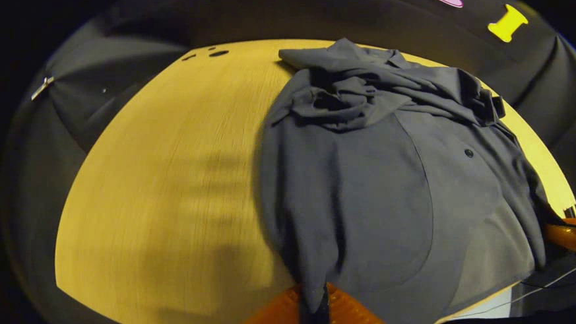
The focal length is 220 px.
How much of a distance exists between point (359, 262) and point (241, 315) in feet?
0.32

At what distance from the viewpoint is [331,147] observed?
199mm

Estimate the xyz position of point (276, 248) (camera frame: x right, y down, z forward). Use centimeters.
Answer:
(-1.0, 7.2, 14.4)

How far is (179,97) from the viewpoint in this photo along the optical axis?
0.33 m

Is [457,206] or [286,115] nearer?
[457,206]

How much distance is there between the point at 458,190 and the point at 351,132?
13.4 cm

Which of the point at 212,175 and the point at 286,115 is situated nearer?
the point at 212,175

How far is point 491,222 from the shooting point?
0.13 m

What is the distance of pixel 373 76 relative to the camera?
25.5cm

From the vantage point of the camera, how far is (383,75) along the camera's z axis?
251 millimetres

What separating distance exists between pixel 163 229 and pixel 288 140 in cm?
15.4

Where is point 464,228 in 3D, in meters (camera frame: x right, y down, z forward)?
(0.159, 0.062, 0.133)

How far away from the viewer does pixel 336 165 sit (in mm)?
189

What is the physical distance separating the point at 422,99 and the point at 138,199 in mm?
382

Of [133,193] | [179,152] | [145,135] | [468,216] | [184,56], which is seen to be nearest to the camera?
[468,216]

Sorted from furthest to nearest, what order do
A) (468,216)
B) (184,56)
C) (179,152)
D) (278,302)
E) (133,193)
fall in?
(184,56) > (179,152) > (133,193) > (468,216) > (278,302)

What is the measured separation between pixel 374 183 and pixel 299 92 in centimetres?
16.2

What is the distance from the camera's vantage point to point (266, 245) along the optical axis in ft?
0.49

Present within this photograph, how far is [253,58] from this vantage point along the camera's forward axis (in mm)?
444

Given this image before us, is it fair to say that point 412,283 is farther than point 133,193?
No

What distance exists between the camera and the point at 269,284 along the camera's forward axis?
0.418 feet

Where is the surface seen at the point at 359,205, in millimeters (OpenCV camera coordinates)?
(57, 39, 158)

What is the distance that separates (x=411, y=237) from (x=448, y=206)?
0.06 meters
